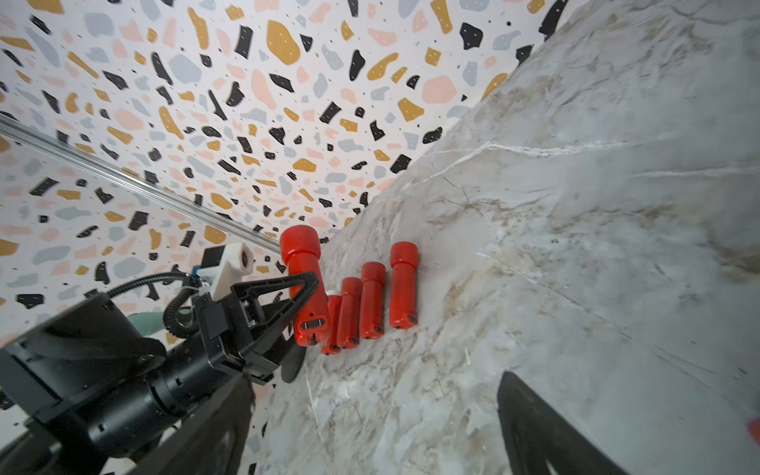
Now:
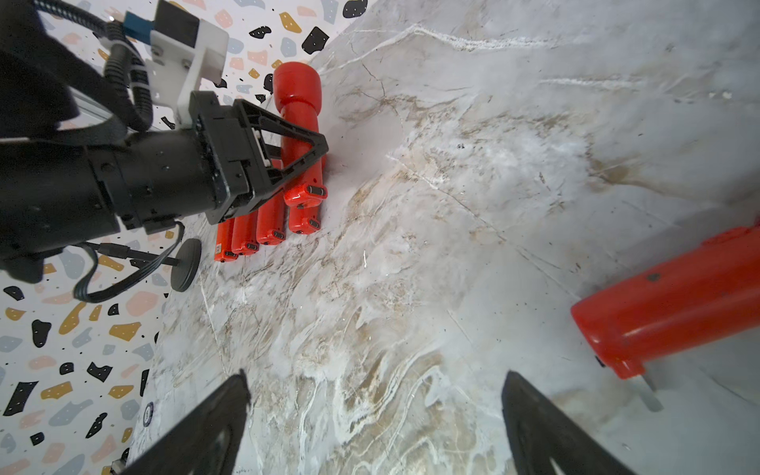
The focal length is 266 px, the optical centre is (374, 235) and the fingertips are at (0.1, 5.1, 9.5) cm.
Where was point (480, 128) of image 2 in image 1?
[572, 222]
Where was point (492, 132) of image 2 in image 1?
[586, 226]
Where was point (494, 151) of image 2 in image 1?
[593, 244]
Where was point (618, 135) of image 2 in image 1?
[744, 221]
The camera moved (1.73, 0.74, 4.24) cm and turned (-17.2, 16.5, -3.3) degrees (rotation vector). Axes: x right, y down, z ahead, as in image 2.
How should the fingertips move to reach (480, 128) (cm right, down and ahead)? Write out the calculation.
Match in image 1: (572, 222)
Lens distortion: small, but non-square pixels can throw off triangulation
Estimated depth ~ 24.9 cm
Right of the camera ~ 9.9 cm
Down from the camera ~ -9.4 cm
From the fingertips = (right, down, depth) - fingertips = (9.9, -9.4, 24.9) - (0.1, 5.1, 9.5) = (9.8, -14.5, 15.4) cm
Between the fingers? no
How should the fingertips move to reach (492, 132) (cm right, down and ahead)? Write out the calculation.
Match in image 1: (586, 226)
Lens distortion: small, but non-square pixels can throw off triangulation
Estimated depth ~ 24.0 cm
Right of the camera ~ 10.6 cm
Down from the camera ~ -8.7 cm
From the fingertips = (right, down, depth) - fingertips = (10.6, -8.7, 24.0) - (0.1, 5.1, 9.5) = (10.5, -13.8, 14.5) cm
Between the fingers? no
